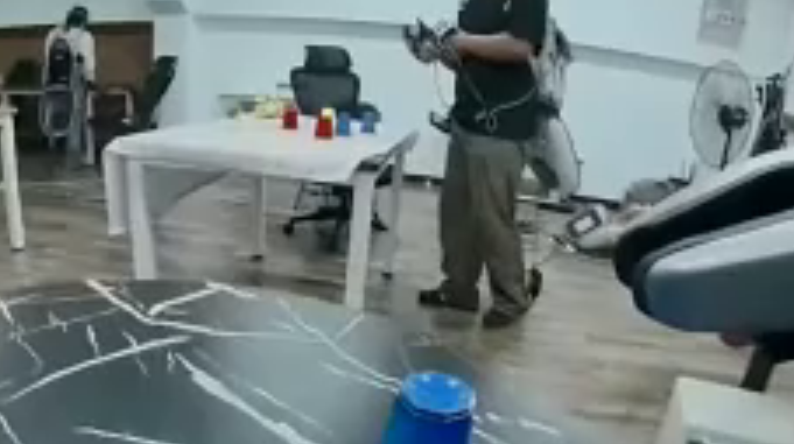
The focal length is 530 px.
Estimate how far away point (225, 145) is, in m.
1.54
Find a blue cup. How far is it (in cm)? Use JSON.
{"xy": [428, 431], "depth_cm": 30.4}
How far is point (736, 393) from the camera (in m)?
1.28
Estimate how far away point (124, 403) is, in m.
0.40
